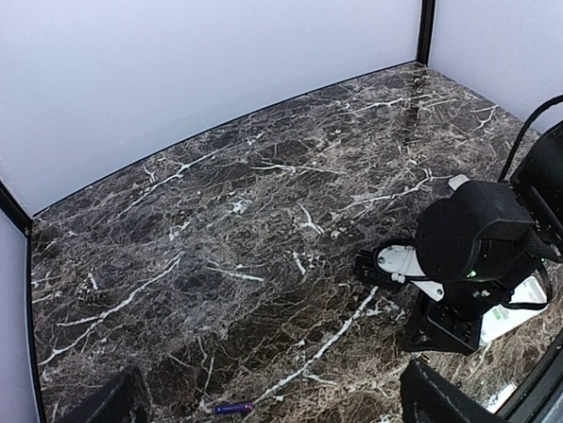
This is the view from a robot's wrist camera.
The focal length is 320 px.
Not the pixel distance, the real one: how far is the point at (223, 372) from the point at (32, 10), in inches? They're about 25.0 inches apart.
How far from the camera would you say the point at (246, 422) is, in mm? About 304 millimetres from the camera.
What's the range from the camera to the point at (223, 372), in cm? Depth: 34.5 centimetres.
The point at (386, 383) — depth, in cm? Looks like 31.9 centimetres.
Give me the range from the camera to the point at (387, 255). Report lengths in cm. It's roughly 30.4 centimetres from the lens.
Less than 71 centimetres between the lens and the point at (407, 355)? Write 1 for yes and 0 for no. 1
